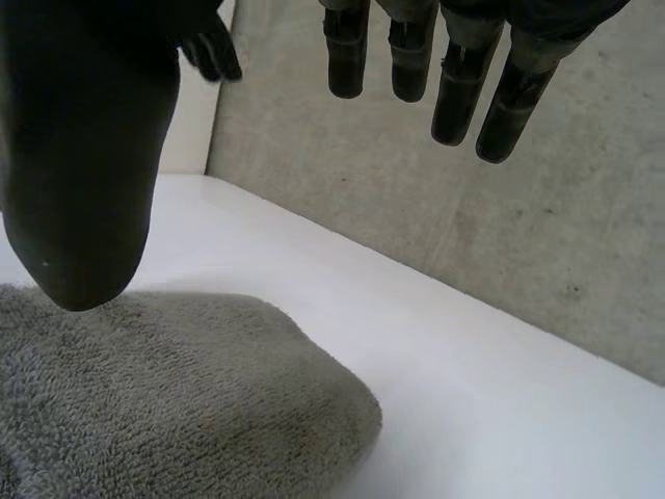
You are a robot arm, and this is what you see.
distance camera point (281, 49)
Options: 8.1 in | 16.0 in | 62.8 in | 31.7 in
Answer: 31.7 in
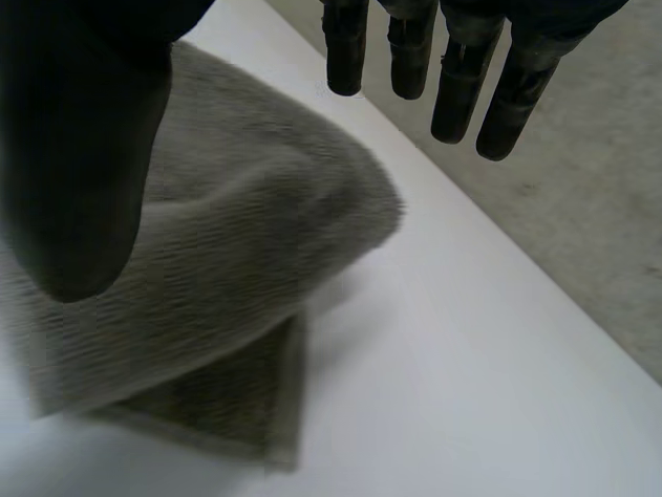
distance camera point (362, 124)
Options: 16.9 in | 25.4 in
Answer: 25.4 in
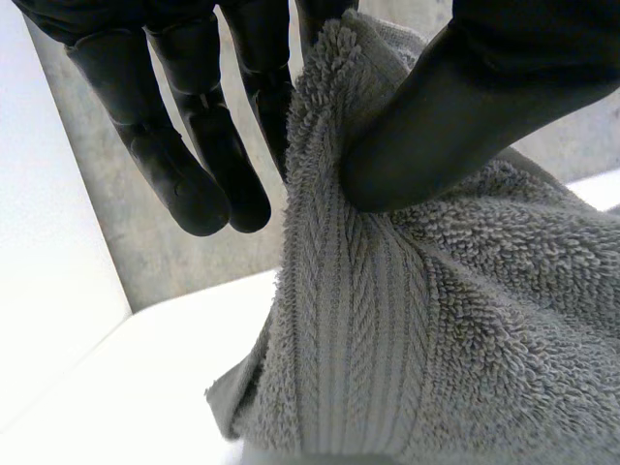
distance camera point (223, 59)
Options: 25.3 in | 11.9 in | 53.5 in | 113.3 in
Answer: 25.3 in
